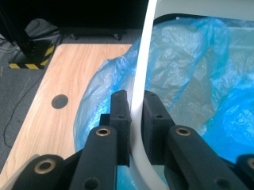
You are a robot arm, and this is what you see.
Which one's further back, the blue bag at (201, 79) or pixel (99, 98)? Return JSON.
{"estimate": "blue bag at (201, 79)"}
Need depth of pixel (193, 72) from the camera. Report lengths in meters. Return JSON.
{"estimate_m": 0.18}
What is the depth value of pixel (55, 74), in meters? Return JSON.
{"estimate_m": 0.54}
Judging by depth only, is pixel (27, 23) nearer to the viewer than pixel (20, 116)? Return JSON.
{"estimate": false}
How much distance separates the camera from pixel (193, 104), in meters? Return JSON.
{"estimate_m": 0.19}
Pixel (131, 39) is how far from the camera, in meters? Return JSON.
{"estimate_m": 1.43}
